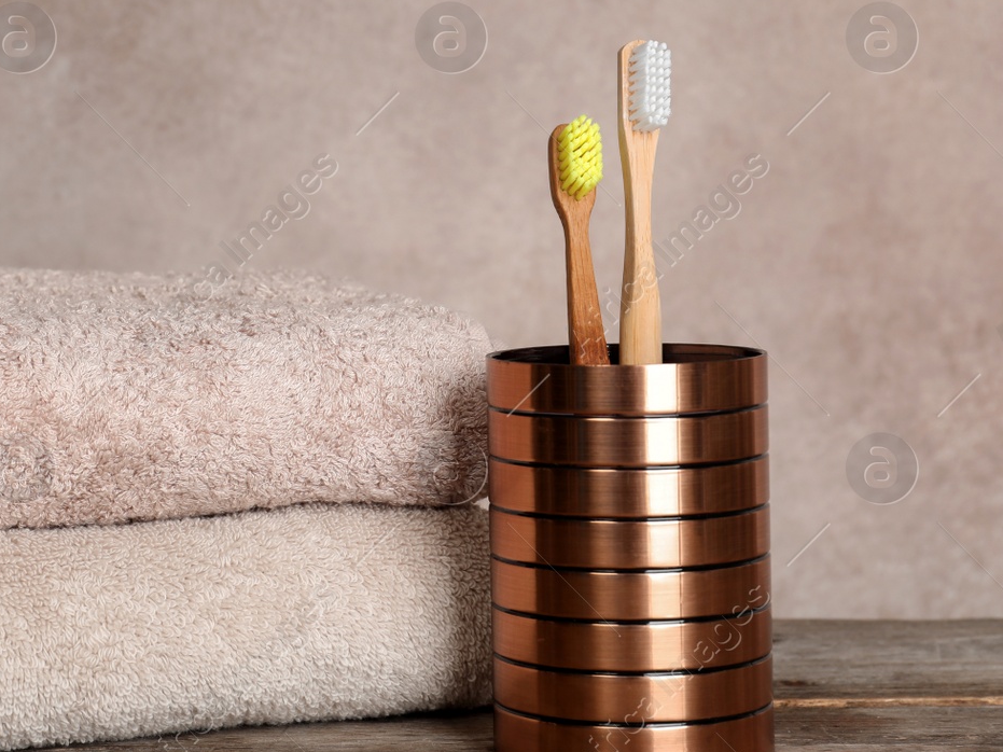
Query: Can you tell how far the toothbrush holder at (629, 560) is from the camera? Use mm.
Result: approximately 731 mm
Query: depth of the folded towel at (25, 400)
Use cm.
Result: approximately 74.7 cm
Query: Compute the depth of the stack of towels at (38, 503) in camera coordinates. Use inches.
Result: approximately 29.8 in
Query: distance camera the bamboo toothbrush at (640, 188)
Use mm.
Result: approximately 759 mm
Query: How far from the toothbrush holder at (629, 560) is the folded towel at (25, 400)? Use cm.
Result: approximately 21.4 cm
